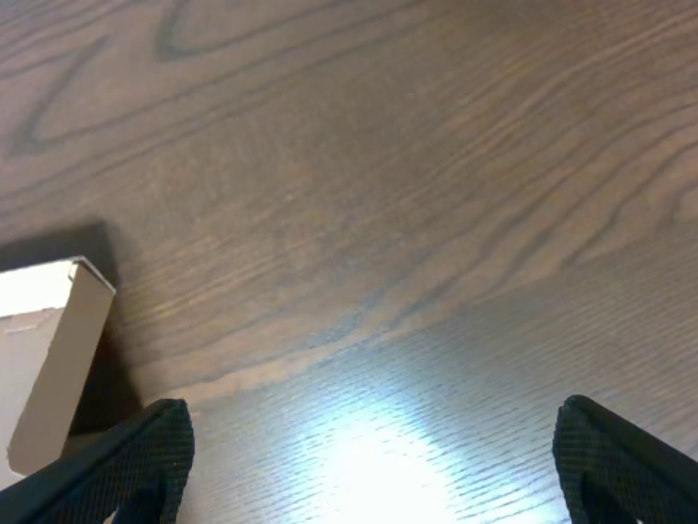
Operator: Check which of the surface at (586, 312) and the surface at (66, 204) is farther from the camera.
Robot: surface at (66, 204)
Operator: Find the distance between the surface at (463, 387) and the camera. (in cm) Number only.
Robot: 32.9
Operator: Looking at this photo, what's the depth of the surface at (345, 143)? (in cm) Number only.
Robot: 33.2
